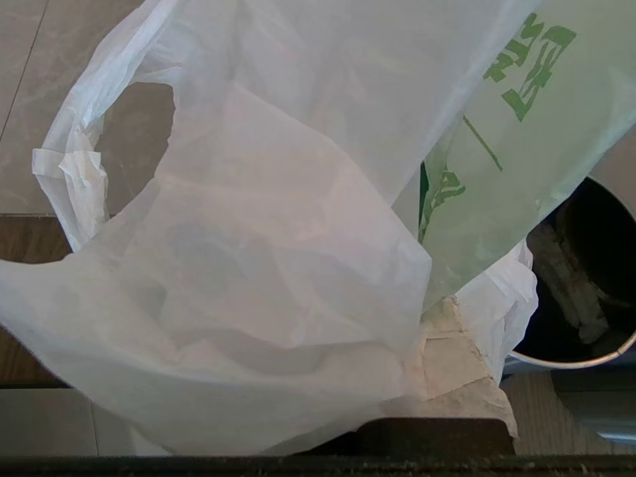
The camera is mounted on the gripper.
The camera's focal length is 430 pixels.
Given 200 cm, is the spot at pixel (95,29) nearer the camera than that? yes
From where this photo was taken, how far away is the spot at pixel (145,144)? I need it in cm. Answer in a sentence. The z-distance from the camera to the spot at pixel (145,144) is 79 cm.
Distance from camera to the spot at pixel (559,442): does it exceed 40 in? no
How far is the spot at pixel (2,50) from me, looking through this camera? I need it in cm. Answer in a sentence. In this image, the depth of the spot at pixel (2,50) is roughly 89 cm.
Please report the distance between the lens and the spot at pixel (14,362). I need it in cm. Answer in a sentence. The camera is separated from the spot at pixel (14,362) by 66 cm.
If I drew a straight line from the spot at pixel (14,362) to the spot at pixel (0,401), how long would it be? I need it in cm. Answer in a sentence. A string stretched from the spot at pixel (14,362) to the spot at pixel (0,401) would measure 32 cm.
